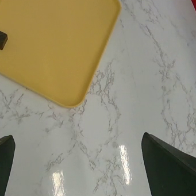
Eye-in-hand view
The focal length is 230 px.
Input: What is the distance between the yellow tray at 59,49 and the marble table at 65,112, measured point to point (centimetres)? Round it. Tell me briefly.
Output: Somewhere around 13 cm.
Input: What is the true 3D distance from the spot at pixel 124,134 to the spot at pixel 157,75 (centimetres)? Round it. Tell me briefly.
Output: 18 cm or so.
Input: In this image, is the spot at pixel 182,94 over 120 cm away from the camera? (Y/N)
Output: N
